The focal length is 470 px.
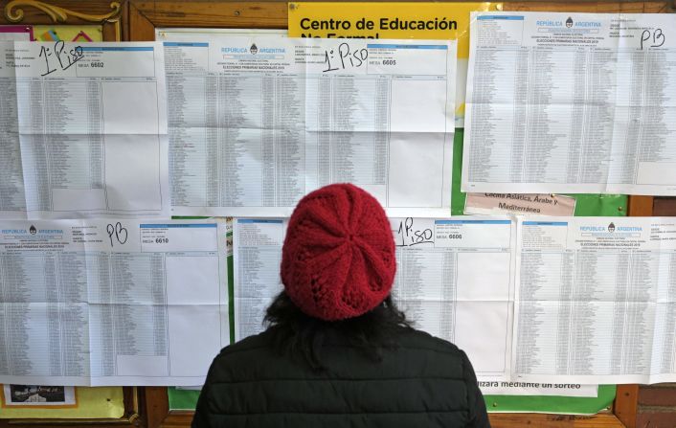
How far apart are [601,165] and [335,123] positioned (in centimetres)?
70

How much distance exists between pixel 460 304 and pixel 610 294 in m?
0.40

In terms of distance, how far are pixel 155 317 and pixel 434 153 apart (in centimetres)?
85

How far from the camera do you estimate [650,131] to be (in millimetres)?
1219

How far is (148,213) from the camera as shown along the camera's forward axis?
1.23 meters

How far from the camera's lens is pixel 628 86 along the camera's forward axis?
1.21 meters

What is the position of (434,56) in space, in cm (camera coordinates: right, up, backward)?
(24, 40, -119)

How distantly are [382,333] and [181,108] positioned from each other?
2.68ft

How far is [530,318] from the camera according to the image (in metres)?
1.26

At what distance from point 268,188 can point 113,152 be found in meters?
0.41

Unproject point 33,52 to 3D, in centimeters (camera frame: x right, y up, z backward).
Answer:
(-77, 41, -119)

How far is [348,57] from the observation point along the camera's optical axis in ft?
3.90

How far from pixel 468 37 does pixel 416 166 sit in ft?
1.14

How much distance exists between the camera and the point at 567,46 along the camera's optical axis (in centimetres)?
119

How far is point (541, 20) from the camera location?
46.6 inches

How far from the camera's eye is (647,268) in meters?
1.25

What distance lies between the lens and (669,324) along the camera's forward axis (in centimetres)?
127

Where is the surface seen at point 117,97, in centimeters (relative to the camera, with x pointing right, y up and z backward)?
(-56, 30, -120)
